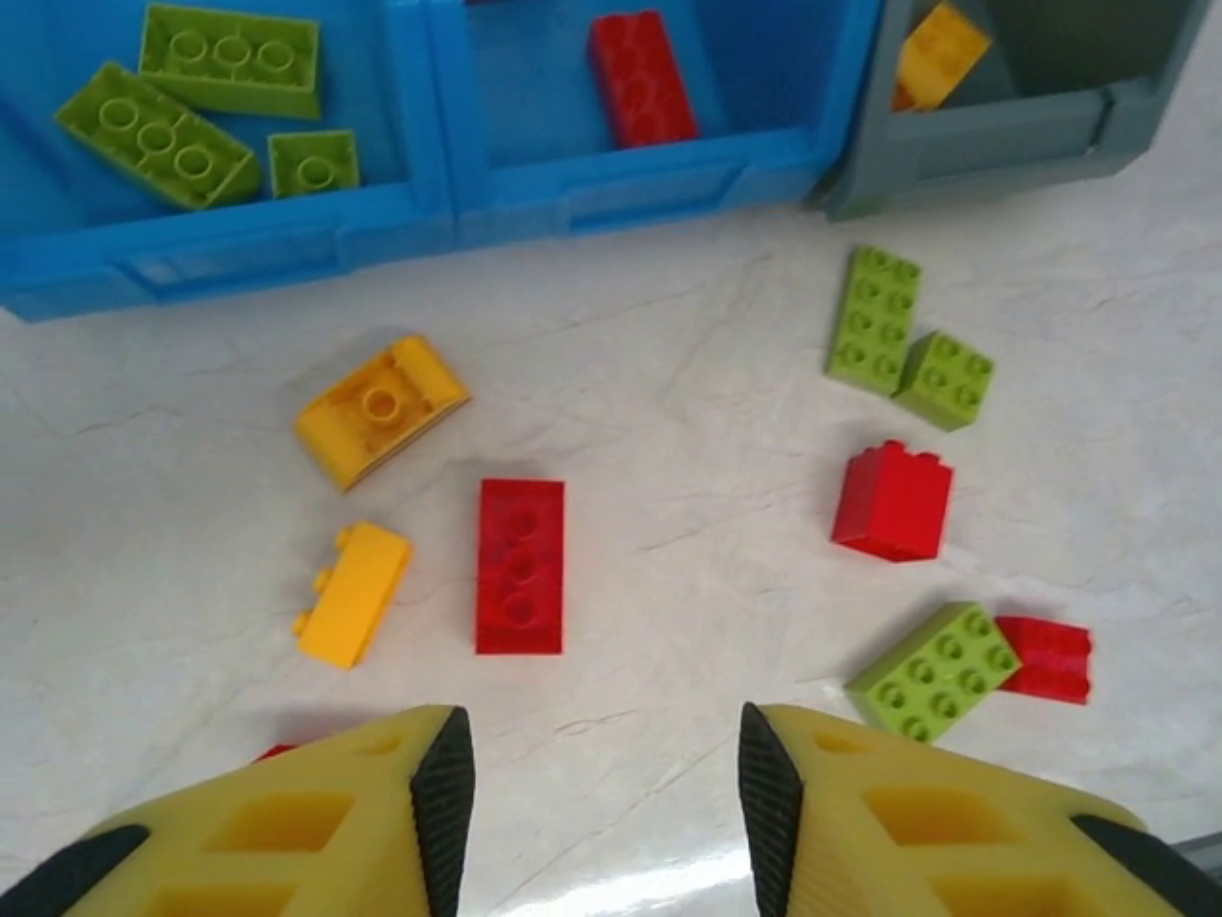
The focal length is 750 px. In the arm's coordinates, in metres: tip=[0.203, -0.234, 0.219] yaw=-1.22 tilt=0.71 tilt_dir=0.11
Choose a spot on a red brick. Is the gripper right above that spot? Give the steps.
Red brick: at (520, 564)
Going straight down, the gripper lands at: (495, 673)
Offset right in the image ~ 0.007 m
Offset up in the image ~ 0.040 m
Image right, in the arm's axes = (cos(yaw), sin(yaw)) = (cos(-1.22), sin(-1.22)) = (0.344, -0.939)
Image up, in the arm's axes = (-sin(yaw), cos(yaw)) = (0.939, 0.344)
Move = offset right * image right + offset up * image up = 0.007 * (0.344, -0.939) + 0.040 * (0.939, 0.344) = (0.040, 0.007) m
Target = tip + move = (0.203, -0.234) + (0.040, 0.007) = (0.243, -0.227) m
Distance to move = sqrt(0.040**2 + 0.007**2) = 0.041 m
Lined up (within 0.02 m)? 0.041 >= 0.02, so no
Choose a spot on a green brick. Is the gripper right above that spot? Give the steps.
Green brick: at (932, 669)
Going straight down, the gripper lands at: (495, 673)
Offset right in the image ~ 0.169 m
Offset up in the image ~ 0.000 m
Image right, in the arm's axes = (cos(yaw), sin(yaw)) = (cos(-1.22), sin(-1.22)) = (0.344, -0.939)
Image up, in the arm's axes = (-sin(yaw), cos(yaw)) = (0.939, 0.344)
Move = offset right * image right + offset up * image up = 0.169 * (0.344, -0.939) + 0.000 * (0.939, 0.344) = (0.058, -0.159) m
Target = tip + move = (0.203, -0.234) + (0.058, -0.159) = (0.261, -0.393) m
Distance to move = sqrt(0.058**2 + (-0.159)**2) = 0.169 m
Lined up (within 0.02 m)? 0.169 >= 0.02, so no
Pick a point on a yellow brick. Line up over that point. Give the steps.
Yellow brick: at (354, 593)
Going straight down, the gripper lands at: (495, 673)
Offset right in the image ~ -0.050 m
Offset up in the image ~ 0.029 m
Image right, in the arm's axes = (cos(yaw), sin(yaw)) = (cos(-1.22), sin(-1.22)) = (0.344, -0.939)
Image up, in the arm's axes = (-sin(yaw), cos(yaw)) = (0.939, 0.344)
Move = offset right * image right + offset up * image up = -0.050 * (0.344, -0.939) + 0.029 * (0.939, 0.344) = (0.010, 0.057) m
Target = tip + move = (0.203, -0.234) + (0.010, 0.057) = (0.213, -0.177) m
Distance to move = sqrt(0.010**2 + 0.057**2) = 0.058 m
Lined up before moving (within 0.02 m)? 0.058 >= 0.02, so no
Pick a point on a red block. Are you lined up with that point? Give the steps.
Red block: at (892, 501)
Going straight down, the gripper lands at: (495, 673)
Offset right in the image ~ 0.151 m
Offset up in the image ~ 0.064 m
Image right, in the arm's axes = (cos(yaw), sin(yaw)) = (cos(-1.22), sin(-1.22)) = (0.344, -0.939)
Image up, in the arm's axes = (-sin(yaw), cos(yaw)) = (0.939, 0.344)
Move = offset right * image right + offset up * image up = 0.151 * (0.344, -0.939) + 0.064 * (0.939, 0.344) = (0.112, -0.120) m
Target = tip + move = (0.203, -0.234) + (0.112, -0.120) = (0.315, -0.354) m
Distance to move = sqrt(0.112**2 + (-0.120)**2) = 0.164 m
Lined up (within 0.02 m)? 0.164 >= 0.02, so no
